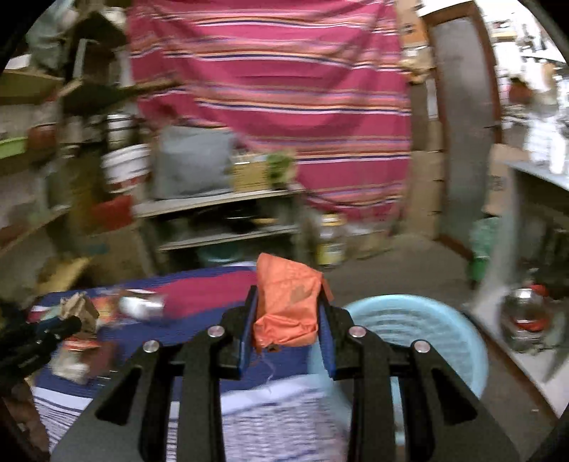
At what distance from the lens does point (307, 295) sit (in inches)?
4.62

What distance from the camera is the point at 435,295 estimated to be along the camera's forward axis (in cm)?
95.0

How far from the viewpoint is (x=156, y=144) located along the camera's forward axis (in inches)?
41.87

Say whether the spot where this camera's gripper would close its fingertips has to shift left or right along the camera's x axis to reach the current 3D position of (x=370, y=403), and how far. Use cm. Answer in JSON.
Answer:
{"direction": "right", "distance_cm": 2.3}

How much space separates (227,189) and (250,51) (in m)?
0.832

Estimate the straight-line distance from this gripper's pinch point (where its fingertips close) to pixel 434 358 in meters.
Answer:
0.091

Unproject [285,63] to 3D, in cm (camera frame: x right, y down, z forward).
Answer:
(0.7, -96.9, 97.3)

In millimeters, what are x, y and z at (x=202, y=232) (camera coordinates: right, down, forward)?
(-423, -8, 1072)

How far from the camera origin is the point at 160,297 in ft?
1.050

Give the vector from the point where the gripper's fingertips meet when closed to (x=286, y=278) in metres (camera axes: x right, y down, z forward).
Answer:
(0.000, -0.010, 0.001)

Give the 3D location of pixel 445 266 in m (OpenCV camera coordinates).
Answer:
(1.062, 0.214, 1.153)

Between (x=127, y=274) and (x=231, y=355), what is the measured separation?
3.319 ft

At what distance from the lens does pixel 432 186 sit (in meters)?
1.371

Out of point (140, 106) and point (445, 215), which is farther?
point (445, 215)

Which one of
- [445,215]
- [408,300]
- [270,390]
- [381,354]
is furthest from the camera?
[445,215]

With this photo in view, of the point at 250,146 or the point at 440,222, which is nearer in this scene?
the point at 250,146

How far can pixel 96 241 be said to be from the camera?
2.365 ft

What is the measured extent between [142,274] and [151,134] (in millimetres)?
836

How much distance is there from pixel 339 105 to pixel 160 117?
3.597 ft

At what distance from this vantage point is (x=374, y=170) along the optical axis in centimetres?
138.9

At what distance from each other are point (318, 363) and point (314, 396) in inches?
1.75

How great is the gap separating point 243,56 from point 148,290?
1.233m

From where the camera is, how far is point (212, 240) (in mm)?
1005

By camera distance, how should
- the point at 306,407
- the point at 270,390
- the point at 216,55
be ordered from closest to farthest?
the point at 306,407, the point at 270,390, the point at 216,55

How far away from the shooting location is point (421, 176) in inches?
56.69

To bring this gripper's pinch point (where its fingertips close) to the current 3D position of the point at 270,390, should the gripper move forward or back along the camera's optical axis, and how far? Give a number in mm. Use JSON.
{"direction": "forward", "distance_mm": 81}

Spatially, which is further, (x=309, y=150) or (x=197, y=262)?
(x=309, y=150)
